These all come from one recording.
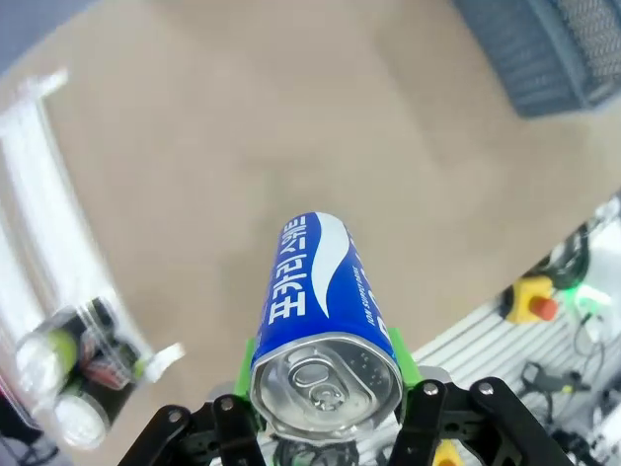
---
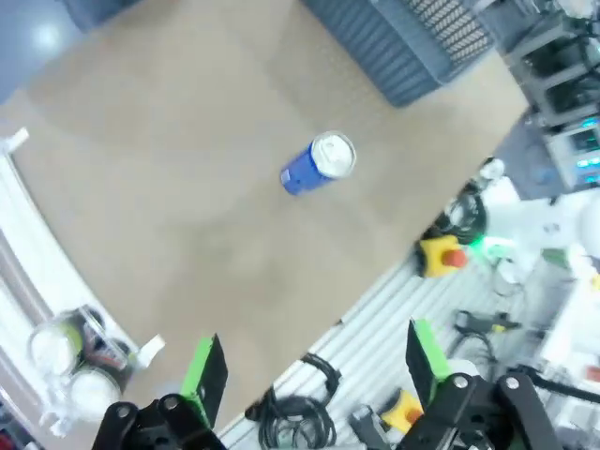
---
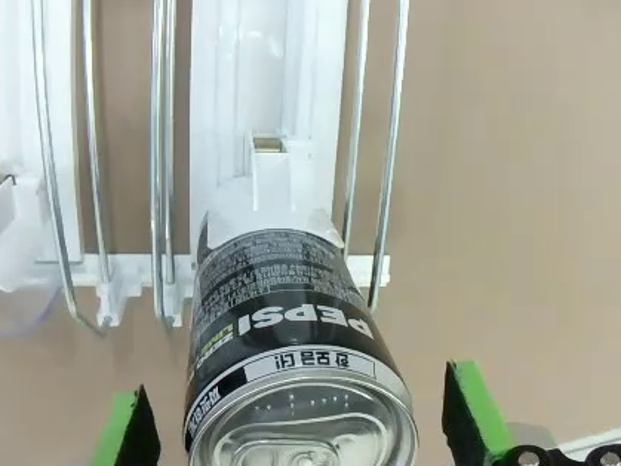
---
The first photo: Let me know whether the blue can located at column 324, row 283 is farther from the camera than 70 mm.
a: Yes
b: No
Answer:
a
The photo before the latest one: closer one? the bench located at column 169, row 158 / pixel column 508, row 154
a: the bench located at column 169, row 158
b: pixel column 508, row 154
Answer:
a
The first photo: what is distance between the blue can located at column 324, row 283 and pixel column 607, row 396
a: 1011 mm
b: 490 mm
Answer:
a
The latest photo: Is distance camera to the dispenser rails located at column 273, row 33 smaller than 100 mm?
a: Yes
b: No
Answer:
b
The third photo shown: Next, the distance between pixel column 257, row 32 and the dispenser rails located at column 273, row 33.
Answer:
7 mm.
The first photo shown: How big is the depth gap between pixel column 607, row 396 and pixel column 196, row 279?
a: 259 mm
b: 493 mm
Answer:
a
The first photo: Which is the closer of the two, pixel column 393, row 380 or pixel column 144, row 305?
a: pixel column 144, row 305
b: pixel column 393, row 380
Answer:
b
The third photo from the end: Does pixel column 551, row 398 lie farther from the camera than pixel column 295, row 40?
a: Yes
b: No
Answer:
a
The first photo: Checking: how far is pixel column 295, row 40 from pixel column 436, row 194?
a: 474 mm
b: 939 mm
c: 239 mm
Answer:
c
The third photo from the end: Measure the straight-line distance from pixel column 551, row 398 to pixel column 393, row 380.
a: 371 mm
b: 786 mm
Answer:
b
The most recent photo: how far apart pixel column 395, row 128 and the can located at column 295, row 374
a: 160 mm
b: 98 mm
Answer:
a
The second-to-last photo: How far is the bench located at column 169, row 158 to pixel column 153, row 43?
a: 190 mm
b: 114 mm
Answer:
a
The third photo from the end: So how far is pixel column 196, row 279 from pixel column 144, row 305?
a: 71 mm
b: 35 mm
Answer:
a
